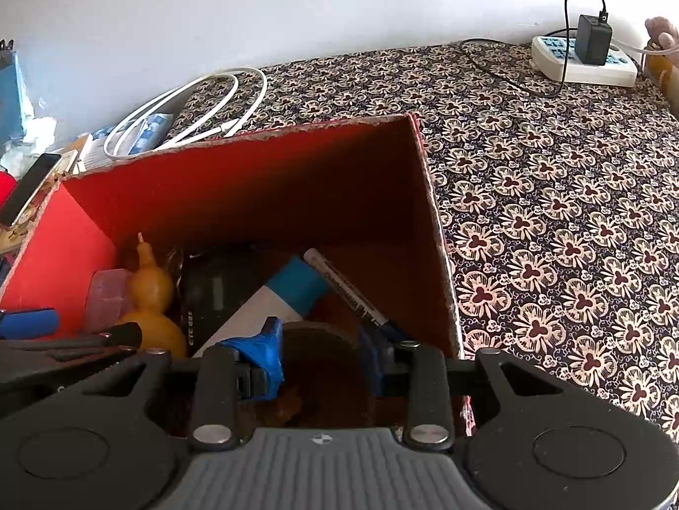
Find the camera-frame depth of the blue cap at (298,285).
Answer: Approximately 25.1cm
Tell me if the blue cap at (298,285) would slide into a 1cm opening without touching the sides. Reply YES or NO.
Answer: NO
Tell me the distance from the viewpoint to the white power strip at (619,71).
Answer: Approximately 35.7cm
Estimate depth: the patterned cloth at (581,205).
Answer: Approximately 28.6cm
